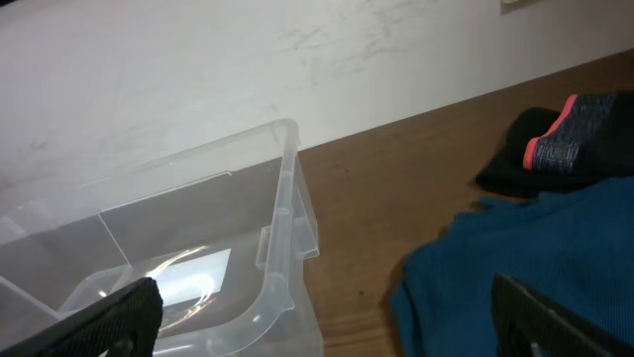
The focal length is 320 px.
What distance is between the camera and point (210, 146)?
0.389 metres

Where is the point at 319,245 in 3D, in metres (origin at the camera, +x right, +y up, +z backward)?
(0.006, -0.080, -0.380)

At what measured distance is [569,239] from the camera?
0.745ft

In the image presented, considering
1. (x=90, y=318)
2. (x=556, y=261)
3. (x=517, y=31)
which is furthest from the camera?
(x=517, y=31)

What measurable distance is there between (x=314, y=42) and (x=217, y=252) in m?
0.377

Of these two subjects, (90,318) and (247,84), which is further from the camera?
(247,84)

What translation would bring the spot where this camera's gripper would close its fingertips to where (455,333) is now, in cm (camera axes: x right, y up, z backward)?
(9.0, -6.4, -10.8)

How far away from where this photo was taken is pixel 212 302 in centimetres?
35.1

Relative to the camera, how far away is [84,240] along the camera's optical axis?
0.442 metres

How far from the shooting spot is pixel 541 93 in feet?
1.742

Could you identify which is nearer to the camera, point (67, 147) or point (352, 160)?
point (352, 160)

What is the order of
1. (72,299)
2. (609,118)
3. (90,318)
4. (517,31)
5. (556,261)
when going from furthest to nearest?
(517,31) > (72,299) > (609,118) > (556,261) > (90,318)

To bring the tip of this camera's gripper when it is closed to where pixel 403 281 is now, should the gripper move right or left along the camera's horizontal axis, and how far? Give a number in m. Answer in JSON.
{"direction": "right", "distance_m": 0.073}

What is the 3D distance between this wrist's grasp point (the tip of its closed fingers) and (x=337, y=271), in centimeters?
25.1

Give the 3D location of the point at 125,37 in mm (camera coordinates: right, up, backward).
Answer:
(-318, 236, -536)

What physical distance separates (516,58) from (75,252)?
77.7 centimetres

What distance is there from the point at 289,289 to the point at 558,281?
17.6 centimetres

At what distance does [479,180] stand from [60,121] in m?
0.715

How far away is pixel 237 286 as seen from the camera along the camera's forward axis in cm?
36.2

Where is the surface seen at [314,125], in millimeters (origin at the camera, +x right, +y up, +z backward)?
(1, 100, -621)

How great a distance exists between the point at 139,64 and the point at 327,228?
1.449 ft

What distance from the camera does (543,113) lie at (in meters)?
0.413

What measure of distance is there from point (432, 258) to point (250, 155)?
23.8 cm

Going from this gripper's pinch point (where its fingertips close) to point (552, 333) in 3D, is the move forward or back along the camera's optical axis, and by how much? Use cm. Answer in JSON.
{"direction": "back", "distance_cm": 2.4}

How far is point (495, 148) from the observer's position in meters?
0.436

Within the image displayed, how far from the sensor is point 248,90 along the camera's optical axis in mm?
585

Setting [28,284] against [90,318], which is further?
[28,284]
